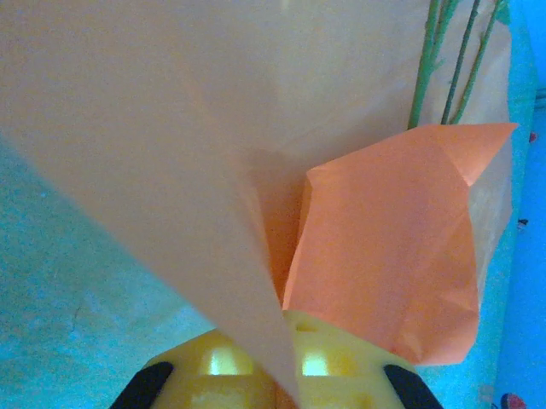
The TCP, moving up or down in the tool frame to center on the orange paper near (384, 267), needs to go 7.6 centimeters down.
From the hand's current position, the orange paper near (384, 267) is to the right.
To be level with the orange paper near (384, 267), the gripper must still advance 11.0 centimeters.
